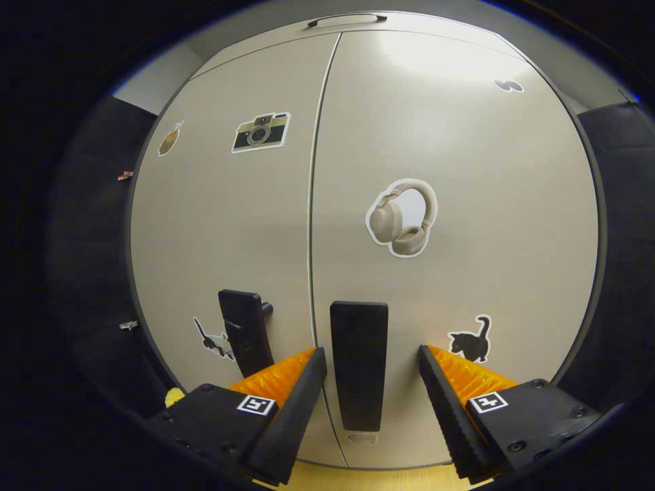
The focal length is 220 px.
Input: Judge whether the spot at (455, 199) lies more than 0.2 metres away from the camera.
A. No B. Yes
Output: A.
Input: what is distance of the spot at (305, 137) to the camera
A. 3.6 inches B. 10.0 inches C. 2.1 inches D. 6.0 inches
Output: D.
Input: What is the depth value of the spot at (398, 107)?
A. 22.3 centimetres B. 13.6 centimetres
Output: B.
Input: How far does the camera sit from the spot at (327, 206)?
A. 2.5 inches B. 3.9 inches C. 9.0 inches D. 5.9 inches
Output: D.
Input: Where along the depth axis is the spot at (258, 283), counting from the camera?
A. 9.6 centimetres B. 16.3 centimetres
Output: B.
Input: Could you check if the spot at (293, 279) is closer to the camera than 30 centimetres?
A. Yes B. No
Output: A.
